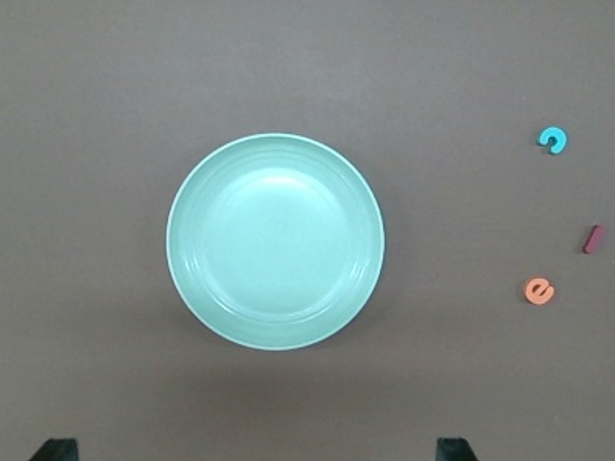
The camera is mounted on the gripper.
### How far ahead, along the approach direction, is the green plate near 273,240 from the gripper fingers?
About 0.401 m

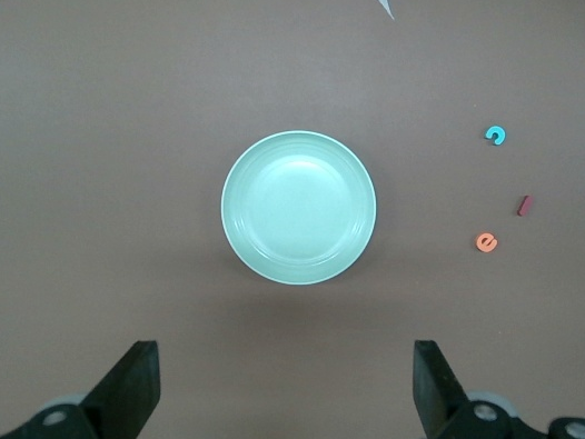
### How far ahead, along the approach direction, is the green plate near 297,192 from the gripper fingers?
About 0.403 m

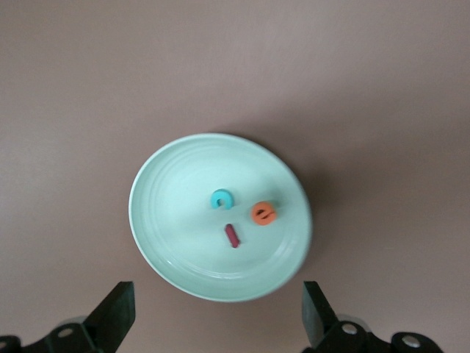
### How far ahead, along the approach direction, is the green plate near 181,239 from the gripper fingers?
About 0.166 m

